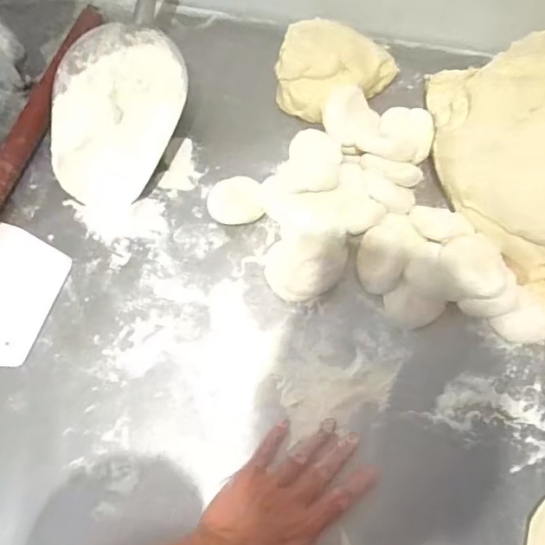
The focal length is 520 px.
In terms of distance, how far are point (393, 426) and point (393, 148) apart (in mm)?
289

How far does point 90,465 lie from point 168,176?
313mm

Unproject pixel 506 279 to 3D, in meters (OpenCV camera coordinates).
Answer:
(0.219, 0.007, 0.484)

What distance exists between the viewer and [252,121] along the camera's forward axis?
616 mm

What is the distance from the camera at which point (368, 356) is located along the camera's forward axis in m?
0.504

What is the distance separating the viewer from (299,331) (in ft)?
1.695

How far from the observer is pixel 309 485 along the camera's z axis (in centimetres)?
44.1

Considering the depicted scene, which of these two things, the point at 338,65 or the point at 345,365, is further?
the point at 338,65

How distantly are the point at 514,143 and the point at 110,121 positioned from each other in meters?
0.415

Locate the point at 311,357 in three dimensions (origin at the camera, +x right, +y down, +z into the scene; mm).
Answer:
(39, 83, 506)

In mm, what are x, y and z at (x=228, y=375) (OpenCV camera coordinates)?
(-42, 100, 499)

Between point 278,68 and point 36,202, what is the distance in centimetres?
31.3

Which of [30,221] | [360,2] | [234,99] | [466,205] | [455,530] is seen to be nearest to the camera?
[455,530]

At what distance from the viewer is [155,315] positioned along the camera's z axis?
1.705ft

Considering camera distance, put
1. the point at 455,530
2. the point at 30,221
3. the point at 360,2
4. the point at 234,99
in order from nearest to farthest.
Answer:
the point at 455,530
the point at 30,221
the point at 234,99
the point at 360,2

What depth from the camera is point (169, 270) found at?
0.541 m

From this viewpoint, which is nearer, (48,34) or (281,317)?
(281,317)

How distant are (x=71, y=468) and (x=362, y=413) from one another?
27.0 centimetres

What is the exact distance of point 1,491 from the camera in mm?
470

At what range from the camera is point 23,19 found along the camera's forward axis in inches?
27.36

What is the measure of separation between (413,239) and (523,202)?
105 mm

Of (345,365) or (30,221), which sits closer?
(345,365)

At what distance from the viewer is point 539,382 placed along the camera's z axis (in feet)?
1.618
